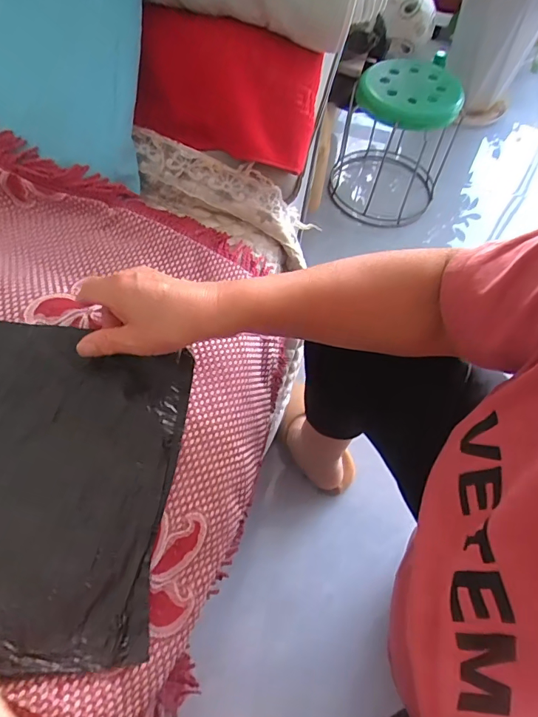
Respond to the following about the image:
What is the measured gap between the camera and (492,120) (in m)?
1.591

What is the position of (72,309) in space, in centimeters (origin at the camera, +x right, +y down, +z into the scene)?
(-19.1, -4.8, 43.3)

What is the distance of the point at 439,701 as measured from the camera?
0.889 ft

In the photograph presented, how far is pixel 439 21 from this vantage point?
156.0 cm

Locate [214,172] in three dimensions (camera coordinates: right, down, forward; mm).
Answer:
(-63, -214, 516)

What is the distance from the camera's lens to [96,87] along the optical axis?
500 mm

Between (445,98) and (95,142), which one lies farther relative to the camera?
(445,98)

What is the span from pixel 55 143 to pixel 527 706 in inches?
25.98

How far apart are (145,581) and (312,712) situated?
1.804 feet

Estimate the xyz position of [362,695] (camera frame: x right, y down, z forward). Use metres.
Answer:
(0.150, 0.541, 0.719)

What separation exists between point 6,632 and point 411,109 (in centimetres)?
113.6

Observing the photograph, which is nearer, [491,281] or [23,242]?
[491,281]

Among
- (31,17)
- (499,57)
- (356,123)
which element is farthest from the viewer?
(499,57)

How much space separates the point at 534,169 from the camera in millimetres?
2260

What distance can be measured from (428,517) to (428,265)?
0.202 m

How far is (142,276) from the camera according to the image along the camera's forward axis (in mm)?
355

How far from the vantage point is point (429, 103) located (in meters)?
1.021

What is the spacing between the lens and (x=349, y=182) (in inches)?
75.54

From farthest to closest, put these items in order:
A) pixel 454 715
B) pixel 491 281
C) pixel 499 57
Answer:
pixel 499 57 > pixel 491 281 > pixel 454 715

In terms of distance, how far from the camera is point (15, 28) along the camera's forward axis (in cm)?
47.4

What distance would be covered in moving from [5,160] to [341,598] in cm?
81.0

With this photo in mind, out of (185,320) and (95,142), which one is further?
(95,142)

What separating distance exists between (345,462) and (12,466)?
1.888ft
